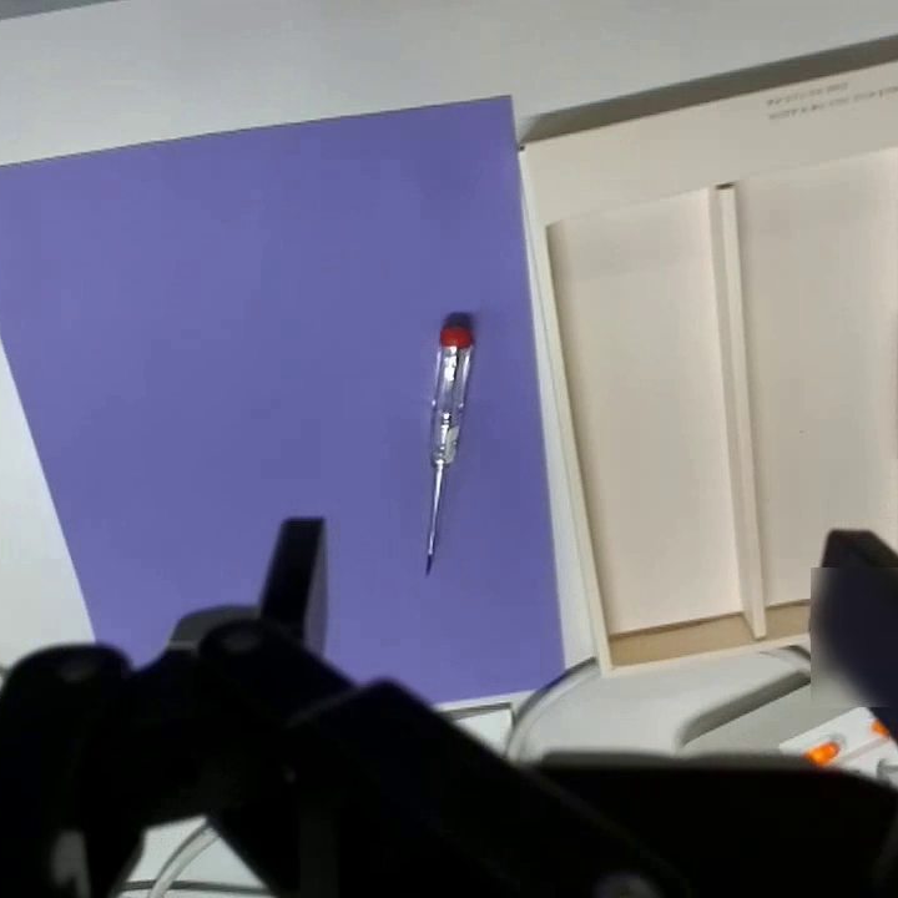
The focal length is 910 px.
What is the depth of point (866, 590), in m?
0.144
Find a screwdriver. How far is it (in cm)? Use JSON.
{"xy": [453, 363], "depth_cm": 45.3}
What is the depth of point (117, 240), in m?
0.432
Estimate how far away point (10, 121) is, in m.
0.412
